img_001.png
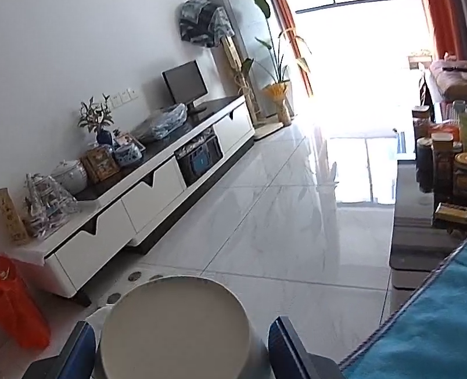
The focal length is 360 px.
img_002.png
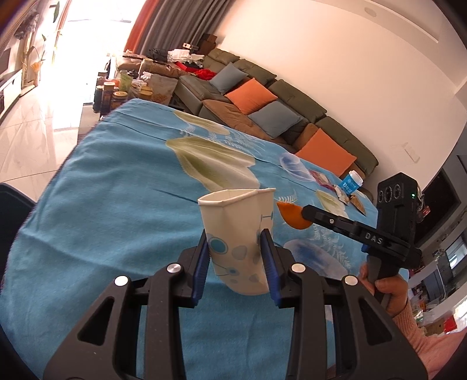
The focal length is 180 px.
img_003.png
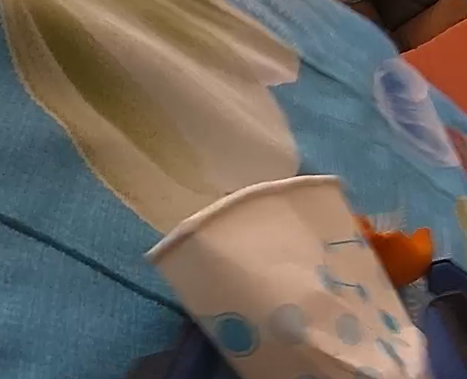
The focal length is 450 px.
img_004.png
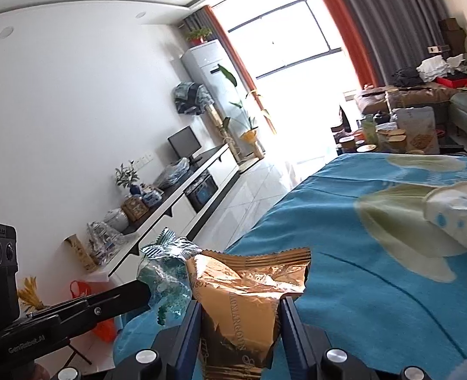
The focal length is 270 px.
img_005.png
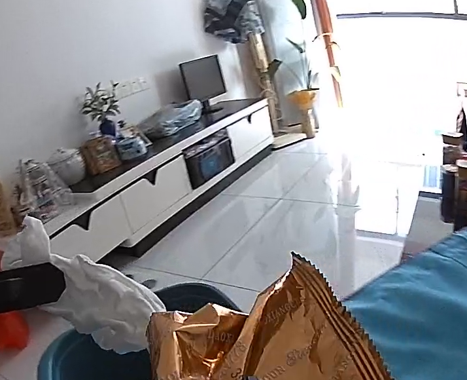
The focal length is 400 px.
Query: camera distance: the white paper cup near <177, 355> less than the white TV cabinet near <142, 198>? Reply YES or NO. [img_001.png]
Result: YES
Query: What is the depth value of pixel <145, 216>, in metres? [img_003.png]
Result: approximately 0.14 m
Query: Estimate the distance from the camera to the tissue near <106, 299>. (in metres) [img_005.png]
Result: approximately 0.16 m
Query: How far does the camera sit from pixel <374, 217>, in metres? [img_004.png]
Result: approximately 0.24 m
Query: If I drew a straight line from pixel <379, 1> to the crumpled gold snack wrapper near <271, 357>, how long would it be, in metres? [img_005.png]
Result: approximately 4.04 m
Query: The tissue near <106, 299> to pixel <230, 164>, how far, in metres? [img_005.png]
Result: approximately 2.39 m
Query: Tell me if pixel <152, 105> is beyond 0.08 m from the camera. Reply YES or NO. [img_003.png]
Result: YES
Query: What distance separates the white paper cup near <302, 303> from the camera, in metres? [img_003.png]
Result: approximately 0.10 m
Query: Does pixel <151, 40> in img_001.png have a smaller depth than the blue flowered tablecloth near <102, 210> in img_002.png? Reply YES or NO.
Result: NO
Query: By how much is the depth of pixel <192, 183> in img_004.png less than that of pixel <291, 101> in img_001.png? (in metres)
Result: 0.94 m
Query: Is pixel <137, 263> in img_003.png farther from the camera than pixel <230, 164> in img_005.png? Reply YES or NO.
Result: NO
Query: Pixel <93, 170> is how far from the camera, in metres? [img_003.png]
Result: approximately 0.13 m
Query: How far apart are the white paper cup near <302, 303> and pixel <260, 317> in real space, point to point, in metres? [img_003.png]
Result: approximately 0.01 m
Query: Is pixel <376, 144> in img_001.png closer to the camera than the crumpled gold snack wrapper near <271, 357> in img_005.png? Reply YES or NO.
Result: NO
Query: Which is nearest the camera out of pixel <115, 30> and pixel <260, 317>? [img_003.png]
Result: pixel <260, 317>
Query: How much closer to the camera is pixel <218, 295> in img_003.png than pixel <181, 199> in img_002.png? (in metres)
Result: 0.09 m
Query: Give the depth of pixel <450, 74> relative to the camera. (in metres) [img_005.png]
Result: approximately 3.30 m
